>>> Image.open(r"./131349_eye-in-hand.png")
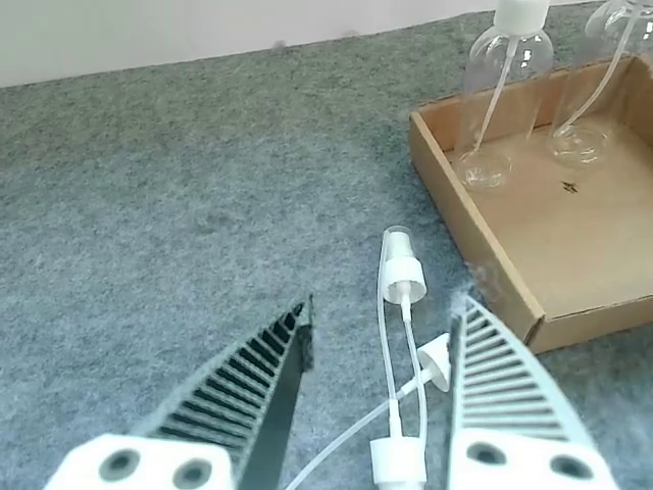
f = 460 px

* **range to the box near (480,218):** 227 mm
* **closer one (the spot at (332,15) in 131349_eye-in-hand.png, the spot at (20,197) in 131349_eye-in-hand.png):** the spot at (20,197) in 131349_eye-in-hand.png
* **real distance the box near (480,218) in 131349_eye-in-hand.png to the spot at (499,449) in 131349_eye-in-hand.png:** 165 mm
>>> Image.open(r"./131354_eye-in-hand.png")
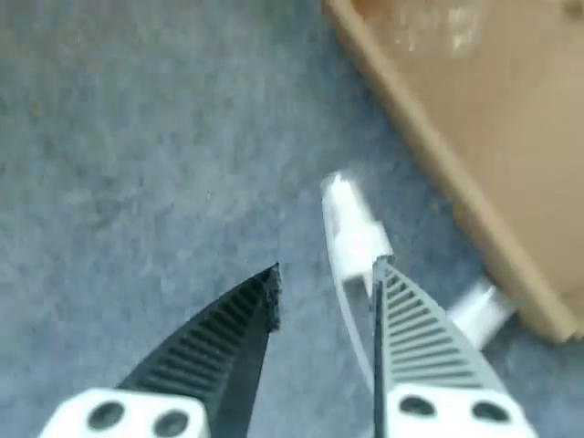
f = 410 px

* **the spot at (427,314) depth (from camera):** 102 mm
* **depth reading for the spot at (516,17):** 170 mm
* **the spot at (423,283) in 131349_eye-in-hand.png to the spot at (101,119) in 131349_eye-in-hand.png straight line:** 304 mm
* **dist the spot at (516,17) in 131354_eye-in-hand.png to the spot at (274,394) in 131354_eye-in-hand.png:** 190 mm
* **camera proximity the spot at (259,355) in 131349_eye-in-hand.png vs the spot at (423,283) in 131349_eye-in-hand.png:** the spot at (259,355) in 131349_eye-in-hand.png
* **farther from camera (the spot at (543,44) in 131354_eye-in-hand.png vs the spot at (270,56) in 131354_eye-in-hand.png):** the spot at (270,56) in 131354_eye-in-hand.png
